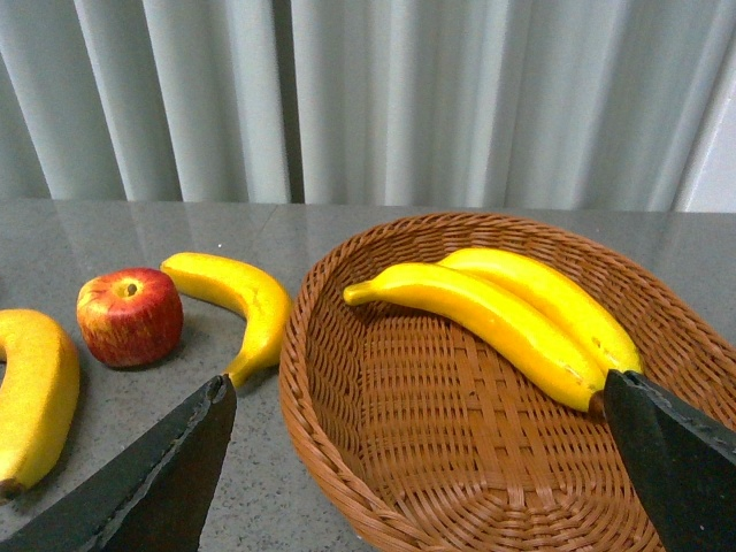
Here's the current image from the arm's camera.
- After a pan to centre the banana @ <39, 391> that goes twice as far as needed, on which side of centre does the banana @ <39, 391> end up, left or right?
= right
- Which side of the banana @ <39, 391> is its far side from the gripper, right or left, as the camera sees it?
= left
